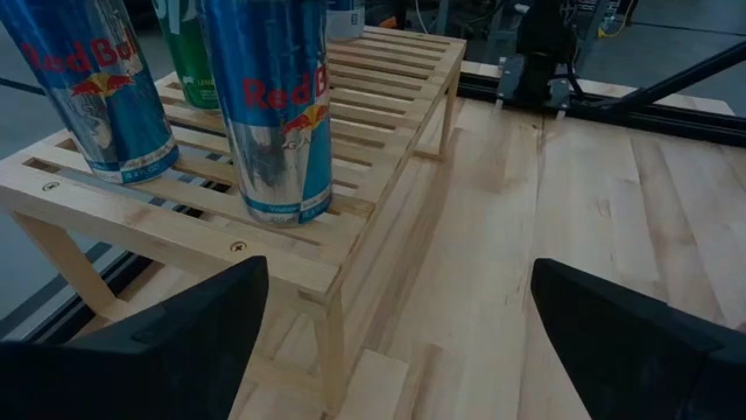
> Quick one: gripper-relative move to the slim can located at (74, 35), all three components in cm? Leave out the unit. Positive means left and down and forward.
(+15.3, -7.4, +9.8)
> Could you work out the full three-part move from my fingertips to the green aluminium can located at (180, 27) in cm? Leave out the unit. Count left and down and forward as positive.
(+14.2, -8.7, +18.2)
